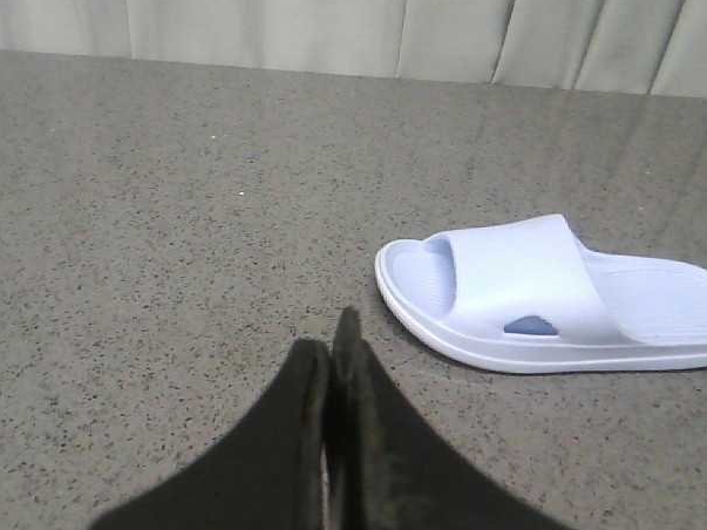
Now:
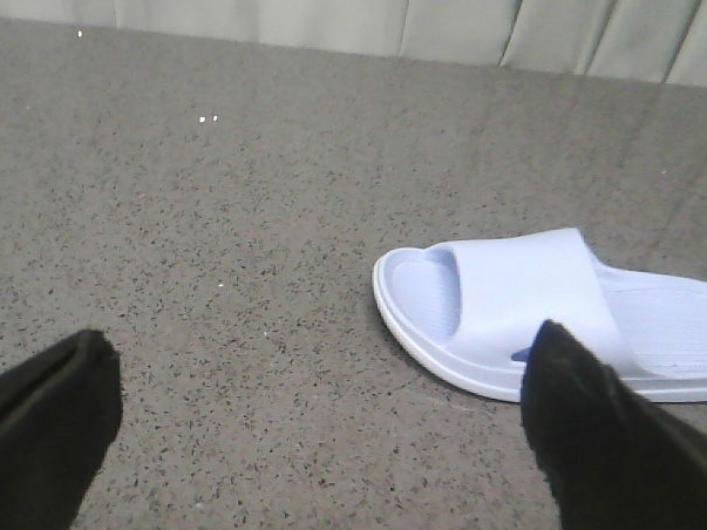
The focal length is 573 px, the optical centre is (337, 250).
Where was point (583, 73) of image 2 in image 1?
[570, 87]
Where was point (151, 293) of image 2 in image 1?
[171, 287]
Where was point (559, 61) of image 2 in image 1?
[547, 77]
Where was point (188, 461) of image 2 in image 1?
[210, 428]
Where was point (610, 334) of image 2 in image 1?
[594, 307]
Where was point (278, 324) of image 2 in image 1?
[288, 311]
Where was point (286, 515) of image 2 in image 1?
hidden
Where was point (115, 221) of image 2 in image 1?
[136, 225]
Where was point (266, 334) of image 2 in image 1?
[278, 320]
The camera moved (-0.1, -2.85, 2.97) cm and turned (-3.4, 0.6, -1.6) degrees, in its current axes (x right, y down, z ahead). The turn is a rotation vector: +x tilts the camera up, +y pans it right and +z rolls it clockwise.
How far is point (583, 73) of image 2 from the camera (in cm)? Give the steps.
In image 1: (570, 87)
Lens distortion: small
With the camera's turn undone = (570, 87) rotated by (3.4, -0.6, 1.6) degrees = (572, 57)
Parallax in y = 57 - 73 = -16 px
Pixels from centre = 57 - 250 = -193 px
Depth = (focal length · move down - pixels from centre · move ahead) / parallax = (573 · (-2.85) - (-193) · 2.97) / (-16) = (-1633.05 - (-573.21)) / (-16) = -1059.84 / (-16) = 66.2 cm
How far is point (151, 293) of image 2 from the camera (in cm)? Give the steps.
In image 1: (171, 287)
Lens distortion: small
With the camera's turn undone = (171, 287) rotated by (3.4, -0.6, 1.6) degrees = (164, 248)
Parallax in y = 248 - 293 = -45 px
Pixels from centre = 248 - 250 = -2 px
Depth = (focal length · move down - pixels from centre · move ahead) / parallax = (573 · (-2.85) - (-2) · 2.97) / (-45) = (-1633.05 - (-5.94)) / (-45) = -1627.11 / (-45) = 36.2 cm
